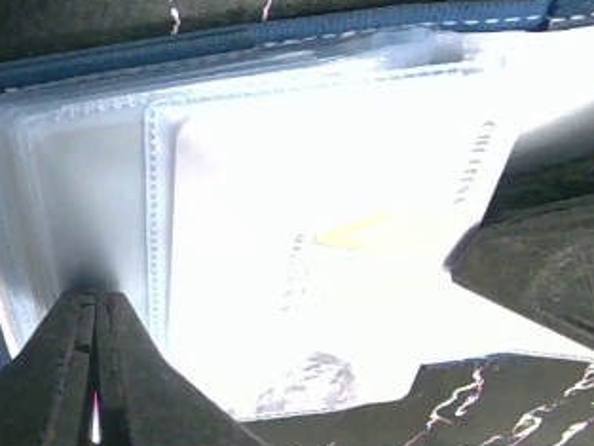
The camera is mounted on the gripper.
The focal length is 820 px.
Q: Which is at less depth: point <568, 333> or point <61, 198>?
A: Point <61, 198> is closest.
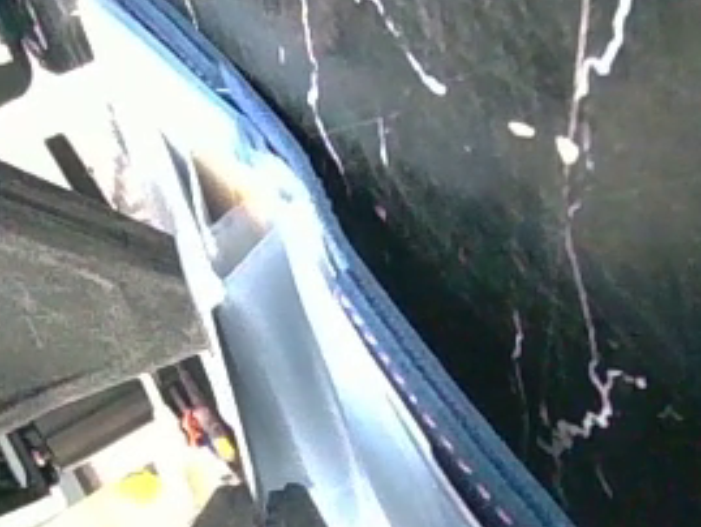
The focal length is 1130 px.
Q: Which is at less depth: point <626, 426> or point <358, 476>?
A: Point <626, 426> is closest.
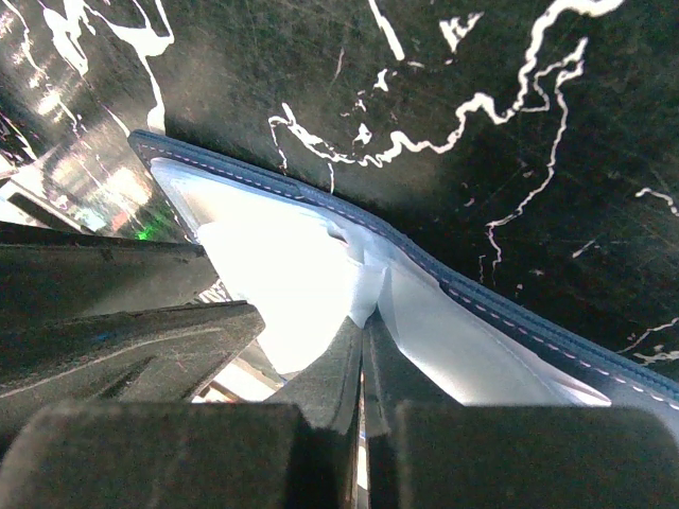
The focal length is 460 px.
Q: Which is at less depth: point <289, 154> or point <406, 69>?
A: Point <406, 69> is closest.
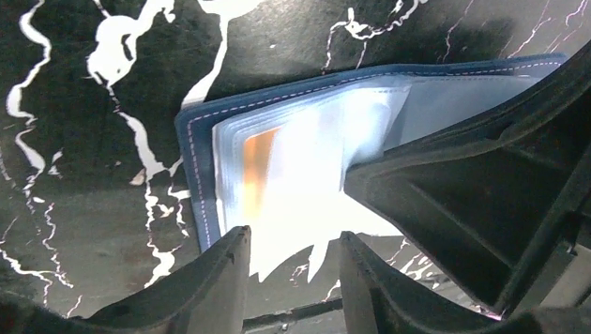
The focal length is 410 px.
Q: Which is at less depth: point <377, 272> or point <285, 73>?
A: Point <377, 272> is closest.
